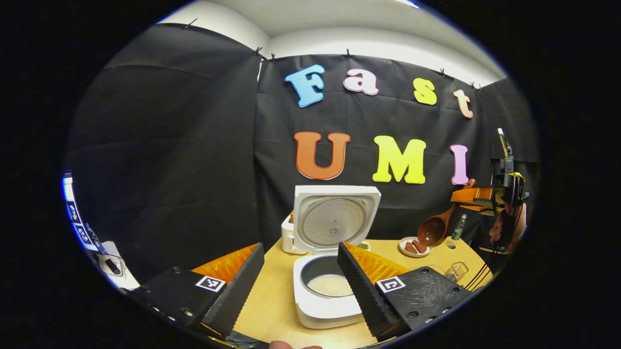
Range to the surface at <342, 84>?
0.815 m.
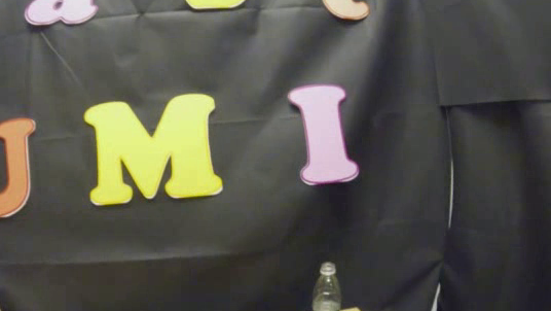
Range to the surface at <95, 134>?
0.791 m.
